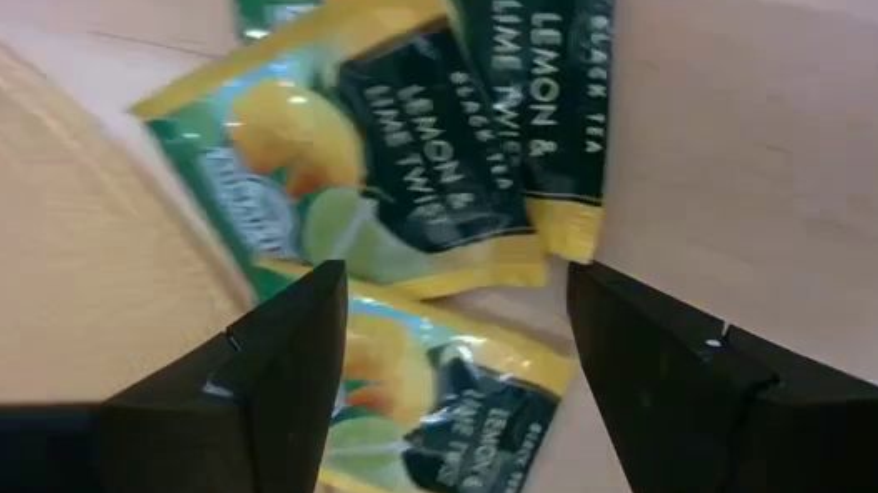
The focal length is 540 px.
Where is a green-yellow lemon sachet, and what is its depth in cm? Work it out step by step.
Position in the image: (329, 140)
Opposite edges: (276, 28), (388, 286)
Span in the image = √((388 - 276)² + (286 - 28)²) = 281 px
Real span ≈ 6.1 cm
Distance from the camera = focal length · real span / span in the image = 540 · 6.1 / 281 = 11.7 cm
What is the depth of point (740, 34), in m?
0.09
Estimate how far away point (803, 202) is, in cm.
9.7
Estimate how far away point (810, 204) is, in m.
0.10
